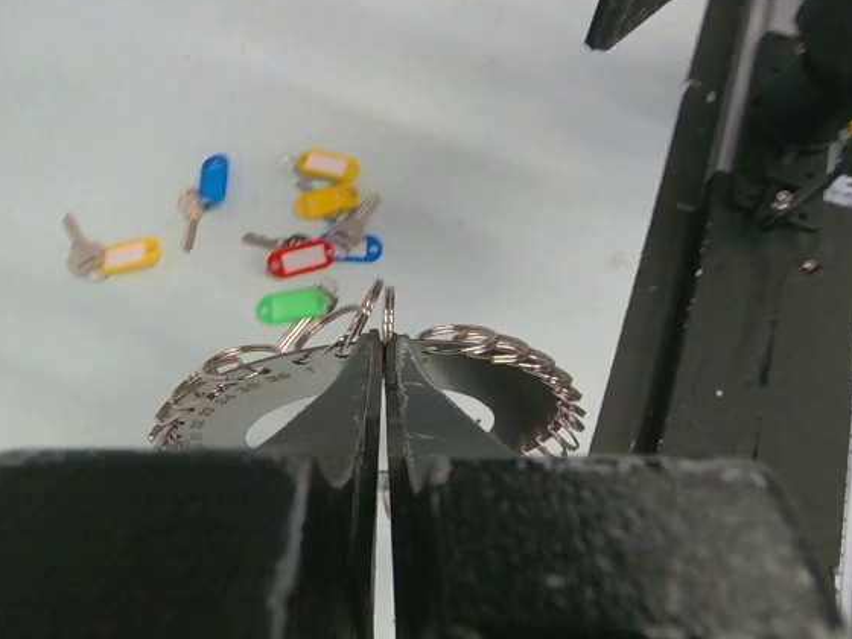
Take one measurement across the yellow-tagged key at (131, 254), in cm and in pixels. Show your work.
Actual size: about 4.1 cm
Edge pixels: (102, 262), (159, 248)
Size in the image = sqrt((159 - 102)^2 + (262 - 248)^2) = 59 px
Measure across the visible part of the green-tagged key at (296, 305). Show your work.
Actual size: about 5.3 cm
Edge pixels: (256, 312), (331, 299)
Size in the image = sqrt((331 - 256)^2 + (312 - 299)^2) = 76 px
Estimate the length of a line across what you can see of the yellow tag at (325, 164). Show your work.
Actual size: about 4.8 cm
Edge pixels: (298, 158), (358, 173)
Size in the image = sqrt((358 - 298)^2 + (173 - 158)^2) = 62 px
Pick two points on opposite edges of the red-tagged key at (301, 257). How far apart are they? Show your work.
Actual size: about 4.8 cm
Edge pixels: (268, 266), (334, 250)
Size in the image = sqrt((334 - 268)^2 + (266 - 250)^2) = 68 px
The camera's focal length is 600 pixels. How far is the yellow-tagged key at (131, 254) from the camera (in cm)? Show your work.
Depth = focal length * actual size / size in the image = 600 * 4.1 / 59 = 41.7 cm
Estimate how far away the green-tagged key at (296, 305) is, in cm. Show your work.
Depth = focal length * actual size / size in the image = 600 * 5.3 / 76 = 41.8 cm
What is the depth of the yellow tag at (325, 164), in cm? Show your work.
Depth = focal length * actual size / size in the image = 600 * 4.8 / 62 = 46.5 cm
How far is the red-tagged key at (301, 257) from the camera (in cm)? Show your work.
Depth = focal length * actual size / size in the image = 600 * 4.8 / 68 = 42.4 cm
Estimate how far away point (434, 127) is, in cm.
48.8
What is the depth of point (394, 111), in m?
0.49
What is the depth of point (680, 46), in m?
0.54
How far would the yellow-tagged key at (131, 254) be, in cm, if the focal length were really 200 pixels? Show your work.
Depth = focal length * actual size / size in the image = 200 * 4.1 / 59 = 13.9 cm
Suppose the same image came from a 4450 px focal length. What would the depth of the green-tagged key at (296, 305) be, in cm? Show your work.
Depth = focal length * actual size / size in the image = 4450 * 5.3 / 76 = 310.3 cm
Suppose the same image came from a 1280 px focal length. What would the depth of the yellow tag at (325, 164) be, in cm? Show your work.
Depth = focal length * actual size / size in the image = 1280 * 4.8 / 62 = 99.1 cm
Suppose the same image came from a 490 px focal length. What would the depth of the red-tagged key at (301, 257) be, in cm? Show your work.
Depth = focal length * actual size / size in the image = 490 * 4.8 / 68 = 34.6 cm
